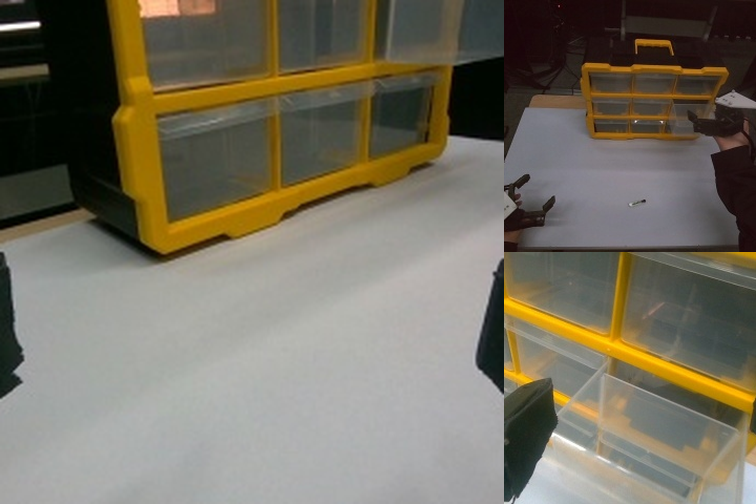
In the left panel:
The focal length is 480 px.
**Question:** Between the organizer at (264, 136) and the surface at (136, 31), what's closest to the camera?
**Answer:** the surface at (136, 31)

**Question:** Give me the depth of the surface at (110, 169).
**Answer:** 35.9 cm

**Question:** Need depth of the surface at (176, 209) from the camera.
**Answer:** 36.6 cm

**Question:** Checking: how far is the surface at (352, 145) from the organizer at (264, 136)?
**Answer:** 12.0 cm

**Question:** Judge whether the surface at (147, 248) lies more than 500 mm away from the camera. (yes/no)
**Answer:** no

